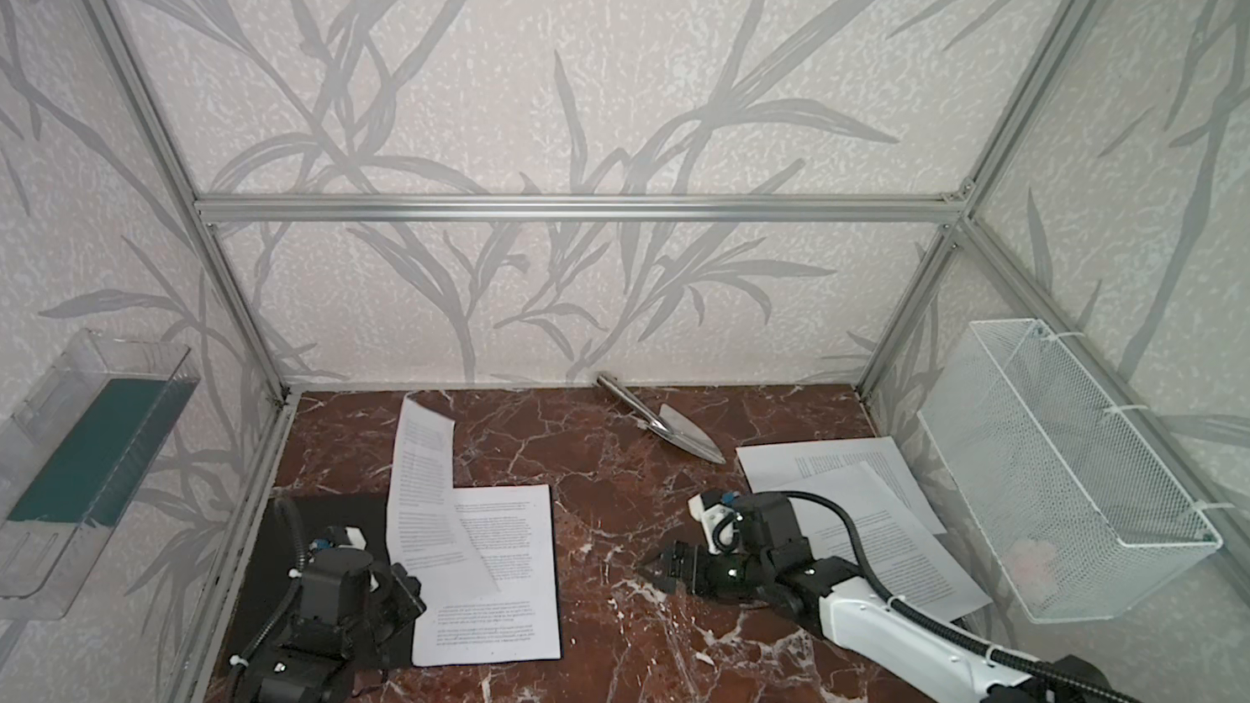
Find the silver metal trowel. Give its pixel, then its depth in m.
(672, 423), 1.168 m
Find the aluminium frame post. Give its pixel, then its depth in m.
(261, 353), 1.174 m
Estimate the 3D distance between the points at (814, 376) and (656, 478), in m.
0.448
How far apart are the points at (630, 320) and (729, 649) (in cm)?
60.3
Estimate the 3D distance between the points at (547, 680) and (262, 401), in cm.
79.7
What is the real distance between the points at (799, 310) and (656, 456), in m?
0.383
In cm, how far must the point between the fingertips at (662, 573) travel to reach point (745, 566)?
14.5
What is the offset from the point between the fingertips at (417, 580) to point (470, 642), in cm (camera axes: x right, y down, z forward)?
5.9, 11.0, 8.9
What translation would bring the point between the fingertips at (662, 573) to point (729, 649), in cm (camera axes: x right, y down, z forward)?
10.3, 11.9, 3.1
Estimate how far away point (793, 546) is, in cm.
69.4
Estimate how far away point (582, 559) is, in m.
1.000
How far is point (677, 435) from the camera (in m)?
1.157
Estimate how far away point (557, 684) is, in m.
0.873
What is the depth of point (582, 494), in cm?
107.9
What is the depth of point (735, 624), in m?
0.931
